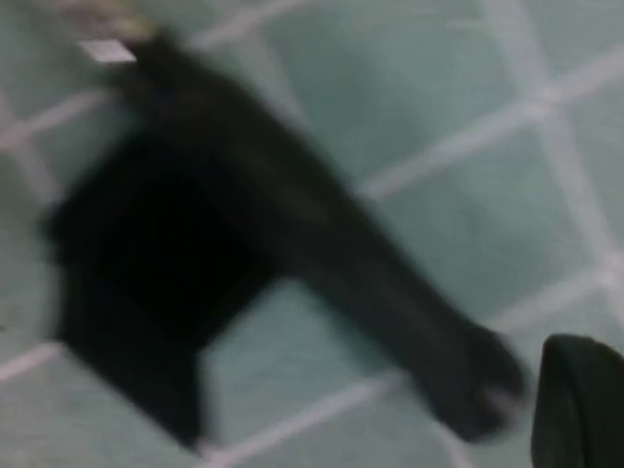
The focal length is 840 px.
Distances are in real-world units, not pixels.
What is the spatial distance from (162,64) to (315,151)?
0.036 meters

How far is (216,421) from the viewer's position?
0.572ft

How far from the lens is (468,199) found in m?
0.170

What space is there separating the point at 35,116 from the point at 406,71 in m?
0.070

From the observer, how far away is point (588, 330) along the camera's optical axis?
182 millimetres

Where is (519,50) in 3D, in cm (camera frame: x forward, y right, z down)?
(16.3, 4.0, -3.6)

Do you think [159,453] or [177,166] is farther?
[159,453]

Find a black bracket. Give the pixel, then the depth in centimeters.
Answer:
(138, 285), 15.5 centimeters

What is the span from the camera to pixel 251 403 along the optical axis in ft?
0.572

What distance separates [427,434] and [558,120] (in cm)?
7.2

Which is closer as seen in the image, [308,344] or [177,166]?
[177,166]

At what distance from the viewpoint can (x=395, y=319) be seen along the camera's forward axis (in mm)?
154

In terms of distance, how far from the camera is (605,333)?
0.183 metres

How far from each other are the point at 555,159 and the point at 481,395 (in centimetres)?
5.0

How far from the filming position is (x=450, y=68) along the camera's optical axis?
6.39 inches

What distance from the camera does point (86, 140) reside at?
155 millimetres

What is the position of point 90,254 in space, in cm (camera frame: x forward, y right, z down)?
(15.2, -4.0, 0.4)

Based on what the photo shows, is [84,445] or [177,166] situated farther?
[84,445]

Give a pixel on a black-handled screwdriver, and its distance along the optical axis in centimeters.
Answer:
[325,258], 14.8 centimeters
